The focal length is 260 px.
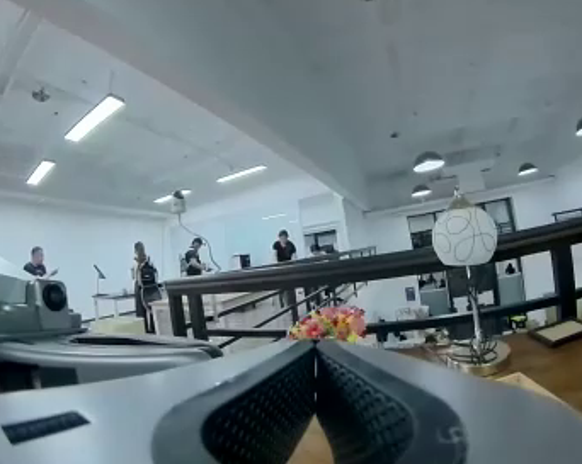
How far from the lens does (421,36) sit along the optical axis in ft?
7.859

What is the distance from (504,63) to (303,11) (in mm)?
3009

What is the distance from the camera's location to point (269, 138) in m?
2.360

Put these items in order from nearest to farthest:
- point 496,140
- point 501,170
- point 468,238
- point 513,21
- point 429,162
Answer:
point 468,238 → point 513,21 → point 429,162 → point 496,140 → point 501,170

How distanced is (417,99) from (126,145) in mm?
5057

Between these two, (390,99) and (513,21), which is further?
(390,99)

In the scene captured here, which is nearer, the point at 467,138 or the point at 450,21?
the point at 450,21

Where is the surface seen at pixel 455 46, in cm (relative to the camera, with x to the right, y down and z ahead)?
(207.5, -240.5, 247.0)

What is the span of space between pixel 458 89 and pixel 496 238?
4.288 meters

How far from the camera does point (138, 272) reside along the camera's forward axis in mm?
3176

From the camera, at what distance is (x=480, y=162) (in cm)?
503.7

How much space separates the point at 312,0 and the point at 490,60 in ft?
8.774

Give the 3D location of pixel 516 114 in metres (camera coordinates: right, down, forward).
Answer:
(4.408, -2.312, 3.691)

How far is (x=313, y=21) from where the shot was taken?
2249 millimetres

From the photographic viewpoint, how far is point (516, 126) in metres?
4.055

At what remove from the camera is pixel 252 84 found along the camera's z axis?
6.560ft

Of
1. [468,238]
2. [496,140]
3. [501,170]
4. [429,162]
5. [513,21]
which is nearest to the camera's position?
[468,238]

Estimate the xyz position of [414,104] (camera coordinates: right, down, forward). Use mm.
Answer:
(1999, -2104, 3660)

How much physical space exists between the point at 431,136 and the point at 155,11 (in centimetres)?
511.4

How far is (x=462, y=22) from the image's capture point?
209.2 centimetres

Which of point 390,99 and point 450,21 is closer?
point 450,21

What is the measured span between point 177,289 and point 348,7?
2940mm

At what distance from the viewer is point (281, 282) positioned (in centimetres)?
90.2
